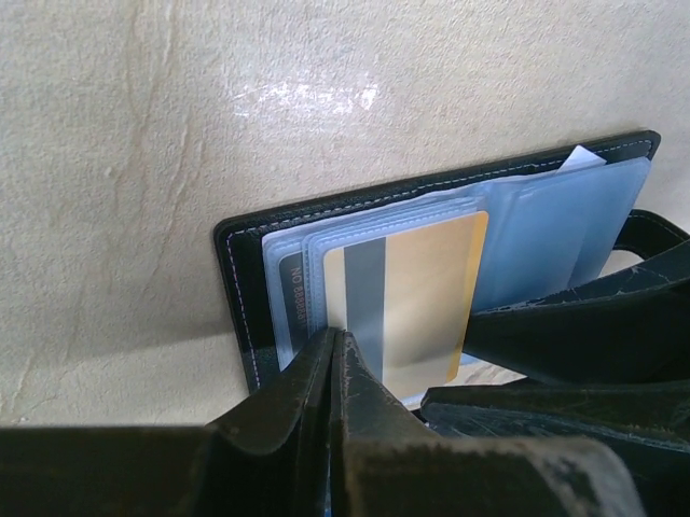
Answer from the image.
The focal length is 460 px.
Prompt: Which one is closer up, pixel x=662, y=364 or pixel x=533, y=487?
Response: Out of pixel x=662, y=364 and pixel x=533, y=487, closest to the camera is pixel x=533, y=487.

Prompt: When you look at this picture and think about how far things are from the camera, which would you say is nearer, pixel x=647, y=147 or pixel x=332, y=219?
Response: Checking pixel x=647, y=147 against pixel x=332, y=219, the one with less depth is pixel x=332, y=219.

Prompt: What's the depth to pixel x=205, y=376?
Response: Judging by eye, pixel x=205, y=376 is 15.3cm from the camera.

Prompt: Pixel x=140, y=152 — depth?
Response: Relative to the camera, pixel x=140, y=152 sits at a depth of 10.0cm.

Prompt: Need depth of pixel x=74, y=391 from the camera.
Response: The distance between the camera and pixel x=74, y=391 comes out to 13.4cm.

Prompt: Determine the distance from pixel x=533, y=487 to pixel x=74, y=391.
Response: The vector from pixel x=533, y=487 to pixel x=74, y=391 has a length of 14.0cm.

